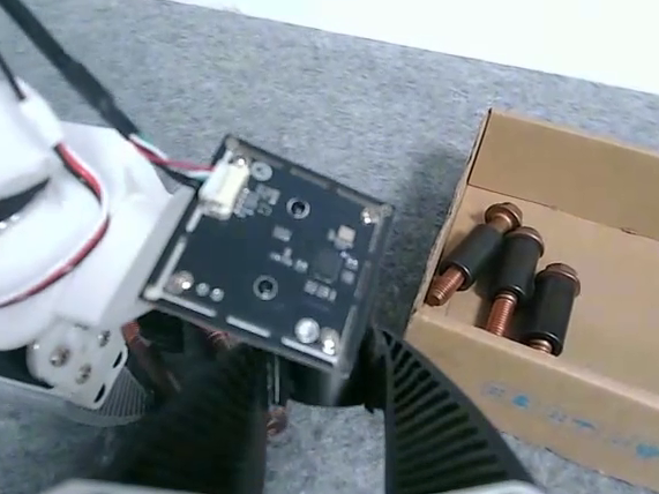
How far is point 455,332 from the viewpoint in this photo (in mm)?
172

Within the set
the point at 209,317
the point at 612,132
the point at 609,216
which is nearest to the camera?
the point at 209,317

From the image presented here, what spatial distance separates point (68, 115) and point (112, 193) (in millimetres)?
231

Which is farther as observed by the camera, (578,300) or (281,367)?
(578,300)

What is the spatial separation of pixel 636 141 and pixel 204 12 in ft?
1.165

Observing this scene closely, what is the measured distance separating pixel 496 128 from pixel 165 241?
8.35 inches

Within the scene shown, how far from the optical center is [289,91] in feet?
1.201

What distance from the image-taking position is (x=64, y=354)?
14.4cm

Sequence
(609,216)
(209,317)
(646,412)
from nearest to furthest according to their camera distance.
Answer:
1. (209,317)
2. (646,412)
3. (609,216)

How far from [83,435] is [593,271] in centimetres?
24.0

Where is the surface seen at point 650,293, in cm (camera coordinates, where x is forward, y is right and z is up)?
(25.4, 16.1, -2.3)

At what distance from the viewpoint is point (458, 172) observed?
31.5cm

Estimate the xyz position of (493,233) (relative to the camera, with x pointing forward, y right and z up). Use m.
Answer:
(0.255, 0.082, 0.007)

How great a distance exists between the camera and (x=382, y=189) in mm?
299

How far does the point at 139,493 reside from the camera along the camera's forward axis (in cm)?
6.8

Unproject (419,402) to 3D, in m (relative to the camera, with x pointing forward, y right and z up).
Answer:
(0.104, 0.018, -0.031)

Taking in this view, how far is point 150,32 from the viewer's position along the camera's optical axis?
1.341 ft

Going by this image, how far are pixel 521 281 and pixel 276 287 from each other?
0.155 metres

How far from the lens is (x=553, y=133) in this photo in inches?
10.41

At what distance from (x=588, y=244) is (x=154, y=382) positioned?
0.740ft

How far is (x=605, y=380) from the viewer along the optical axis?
162 millimetres

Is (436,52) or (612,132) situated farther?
(436,52)

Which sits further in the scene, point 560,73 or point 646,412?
point 560,73
